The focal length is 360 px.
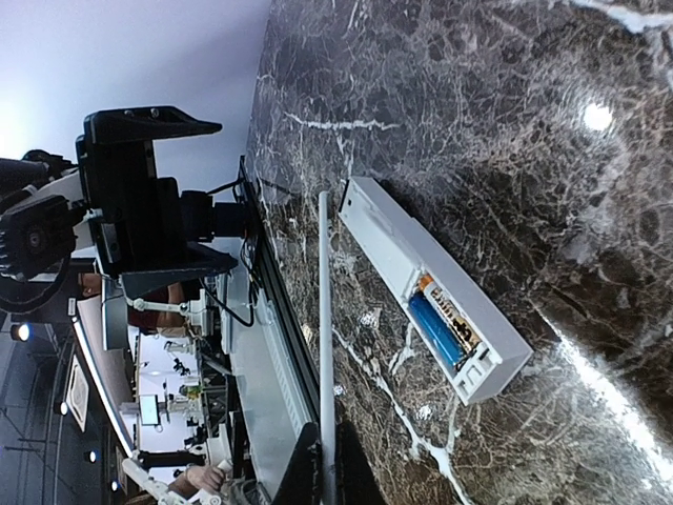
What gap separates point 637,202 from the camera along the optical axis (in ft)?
0.27

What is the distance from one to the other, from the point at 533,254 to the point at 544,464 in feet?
0.28

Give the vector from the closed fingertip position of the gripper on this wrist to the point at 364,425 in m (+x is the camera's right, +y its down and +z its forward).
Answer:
(0.028, 0.079, 0.158)

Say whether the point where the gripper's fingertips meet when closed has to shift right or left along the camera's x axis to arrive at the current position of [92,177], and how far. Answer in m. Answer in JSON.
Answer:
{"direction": "left", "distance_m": 0.147}

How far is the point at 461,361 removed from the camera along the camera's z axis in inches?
5.22

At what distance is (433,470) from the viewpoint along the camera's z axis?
0.569 feet

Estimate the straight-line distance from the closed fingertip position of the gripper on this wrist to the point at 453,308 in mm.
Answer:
75

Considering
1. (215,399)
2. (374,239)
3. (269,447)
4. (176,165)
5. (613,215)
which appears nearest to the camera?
(613,215)

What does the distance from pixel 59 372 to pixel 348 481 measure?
19.186 ft

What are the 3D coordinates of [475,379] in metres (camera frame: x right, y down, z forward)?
(0.056, 0.048, 0.123)

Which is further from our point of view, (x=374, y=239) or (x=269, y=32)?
(x=269, y=32)

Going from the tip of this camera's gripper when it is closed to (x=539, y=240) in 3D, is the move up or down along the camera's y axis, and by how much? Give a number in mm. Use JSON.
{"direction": "up", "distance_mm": 57}

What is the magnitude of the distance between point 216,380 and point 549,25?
149.58 inches

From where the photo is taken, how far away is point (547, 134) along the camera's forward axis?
11.5 centimetres

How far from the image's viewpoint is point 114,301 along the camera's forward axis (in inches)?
40.33

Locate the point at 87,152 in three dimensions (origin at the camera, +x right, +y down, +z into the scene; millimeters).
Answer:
(-149, -63, 185)

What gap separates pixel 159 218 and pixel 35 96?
0.64 m

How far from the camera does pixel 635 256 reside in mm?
84

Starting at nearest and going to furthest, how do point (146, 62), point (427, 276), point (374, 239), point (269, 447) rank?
point (427, 276)
point (374, 239)
point (269, 447)
point (146, 62)

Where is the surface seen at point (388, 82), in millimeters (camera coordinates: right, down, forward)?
(41, -112, 217)

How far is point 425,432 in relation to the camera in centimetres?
18.4

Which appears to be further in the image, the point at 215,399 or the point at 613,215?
the point at 215,399

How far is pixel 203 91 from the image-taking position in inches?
25.89

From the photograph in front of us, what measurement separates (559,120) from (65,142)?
0.84 meters

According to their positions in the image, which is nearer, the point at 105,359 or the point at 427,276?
the point at 427,276

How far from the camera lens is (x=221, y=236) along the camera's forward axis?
2.005 feet

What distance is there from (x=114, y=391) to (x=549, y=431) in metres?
5.87
